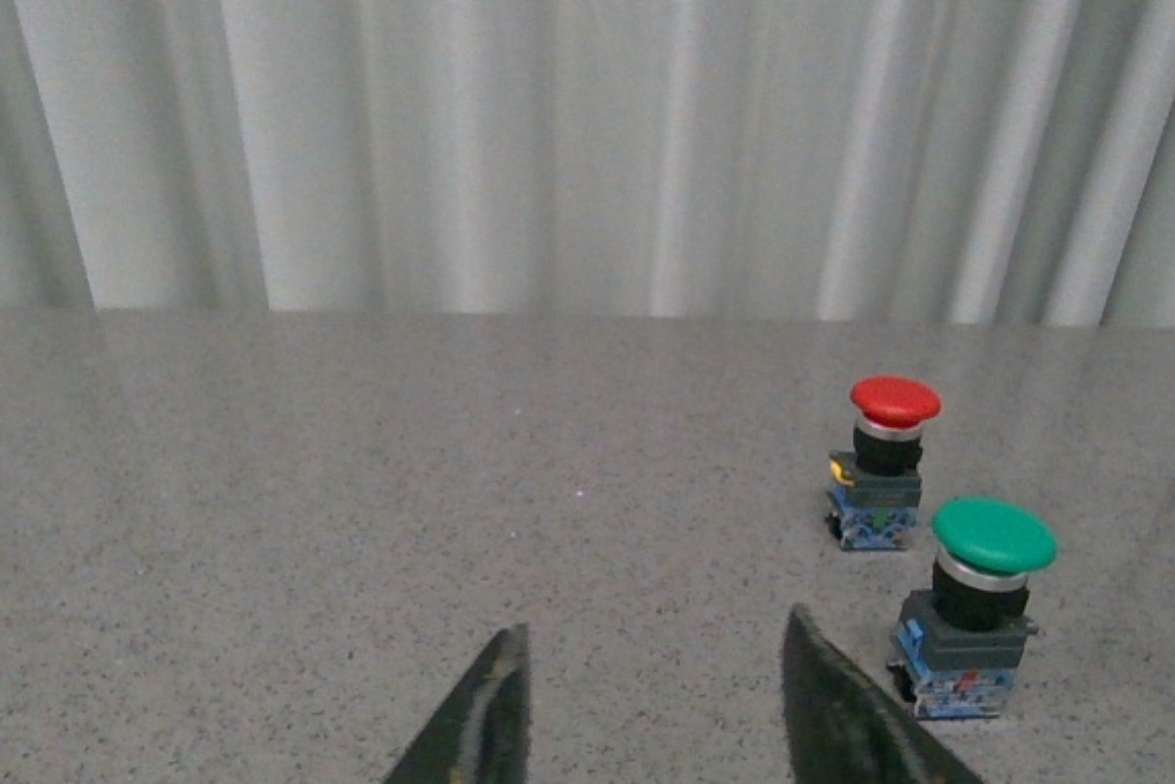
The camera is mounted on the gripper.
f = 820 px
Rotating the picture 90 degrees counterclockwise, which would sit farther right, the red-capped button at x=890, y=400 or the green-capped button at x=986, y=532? the green-capped button
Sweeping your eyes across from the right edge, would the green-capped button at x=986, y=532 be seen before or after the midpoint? before
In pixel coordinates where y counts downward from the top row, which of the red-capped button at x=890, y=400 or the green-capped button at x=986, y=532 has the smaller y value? the red-capped button
